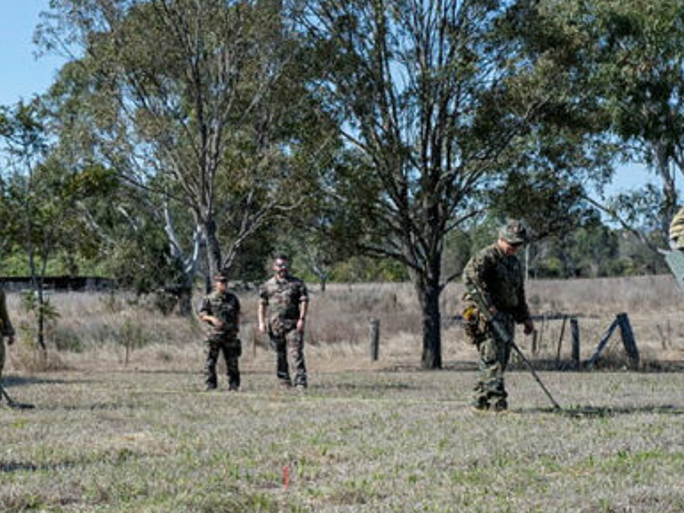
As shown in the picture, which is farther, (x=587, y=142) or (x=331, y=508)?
(x=587, y=142)

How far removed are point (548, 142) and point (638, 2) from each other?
336 cm

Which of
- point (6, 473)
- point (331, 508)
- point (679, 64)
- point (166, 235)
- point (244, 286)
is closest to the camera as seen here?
point (331, 508)

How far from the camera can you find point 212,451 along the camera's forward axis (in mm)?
9127

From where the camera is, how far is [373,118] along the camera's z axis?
90.0 feet

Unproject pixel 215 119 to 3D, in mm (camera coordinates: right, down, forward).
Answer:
(-3042, -3284, 28197)

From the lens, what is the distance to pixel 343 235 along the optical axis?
27448mm

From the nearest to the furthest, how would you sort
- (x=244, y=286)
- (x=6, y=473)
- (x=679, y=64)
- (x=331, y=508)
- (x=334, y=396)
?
(x=331, y=508) < (x=6, y=473) < (x=334, y=396) < (x=679, y=64) < (x=244, y=286)

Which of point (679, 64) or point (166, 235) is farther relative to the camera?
point (166, 235)

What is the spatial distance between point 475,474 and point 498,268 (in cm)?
500

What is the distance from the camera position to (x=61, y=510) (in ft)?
21.3

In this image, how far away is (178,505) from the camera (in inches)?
257

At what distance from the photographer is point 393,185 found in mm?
27400

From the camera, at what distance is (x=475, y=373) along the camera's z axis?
25042 mm

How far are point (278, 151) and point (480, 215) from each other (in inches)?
200

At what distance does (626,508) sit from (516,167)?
21082mm

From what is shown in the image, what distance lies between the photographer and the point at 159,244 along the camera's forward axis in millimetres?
44983

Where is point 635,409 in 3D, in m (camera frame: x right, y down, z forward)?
(3.03, 1.63, 12.95)

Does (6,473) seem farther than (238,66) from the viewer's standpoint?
No

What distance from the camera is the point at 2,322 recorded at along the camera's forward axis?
1440 cm

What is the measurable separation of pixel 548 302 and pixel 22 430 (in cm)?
4561

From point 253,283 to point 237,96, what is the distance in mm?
35102

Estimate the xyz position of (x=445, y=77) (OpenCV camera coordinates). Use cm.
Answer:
(217, -392, 2680)
